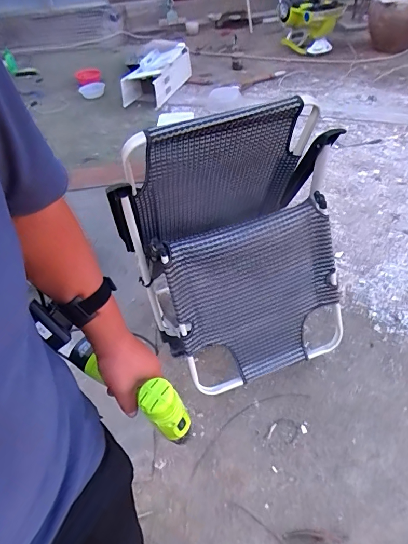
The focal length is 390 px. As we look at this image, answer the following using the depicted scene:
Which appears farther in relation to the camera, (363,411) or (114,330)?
(363,411)

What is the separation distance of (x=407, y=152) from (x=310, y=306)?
5.749ft

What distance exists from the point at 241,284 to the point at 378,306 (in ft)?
2.376

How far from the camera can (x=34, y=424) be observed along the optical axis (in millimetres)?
303

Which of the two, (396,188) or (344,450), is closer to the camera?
(344,450)

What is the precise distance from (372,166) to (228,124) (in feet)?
6.142

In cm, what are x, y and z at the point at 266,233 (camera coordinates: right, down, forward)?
(19.3, -12.0, 119.7)

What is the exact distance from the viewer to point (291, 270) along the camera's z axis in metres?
1.275

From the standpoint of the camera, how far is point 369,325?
1.526 metres

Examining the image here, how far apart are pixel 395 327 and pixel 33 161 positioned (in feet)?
4.905

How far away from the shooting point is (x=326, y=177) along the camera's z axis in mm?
2426

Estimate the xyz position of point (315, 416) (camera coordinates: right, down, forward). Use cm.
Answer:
(37.0, 47.6, 127.5)

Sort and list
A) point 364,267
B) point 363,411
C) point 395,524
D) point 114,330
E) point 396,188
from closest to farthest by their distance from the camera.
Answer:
point 114,330, point 395,524, point 363,411, point 364,267, point 396,188

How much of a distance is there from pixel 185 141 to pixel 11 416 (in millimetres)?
875

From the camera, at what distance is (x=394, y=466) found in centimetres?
113.2

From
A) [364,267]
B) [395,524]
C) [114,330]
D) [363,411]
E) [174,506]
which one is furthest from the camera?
[364,267]

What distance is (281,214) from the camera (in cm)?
118.6

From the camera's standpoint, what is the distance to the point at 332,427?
1.237 metres

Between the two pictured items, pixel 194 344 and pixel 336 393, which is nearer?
pixel 194 344

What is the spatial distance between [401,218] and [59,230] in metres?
1.995

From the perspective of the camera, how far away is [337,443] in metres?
1.199

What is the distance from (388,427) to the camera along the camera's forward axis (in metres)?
1.220

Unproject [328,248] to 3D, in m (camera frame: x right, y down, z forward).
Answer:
(0.413, -0.078, 1.275)
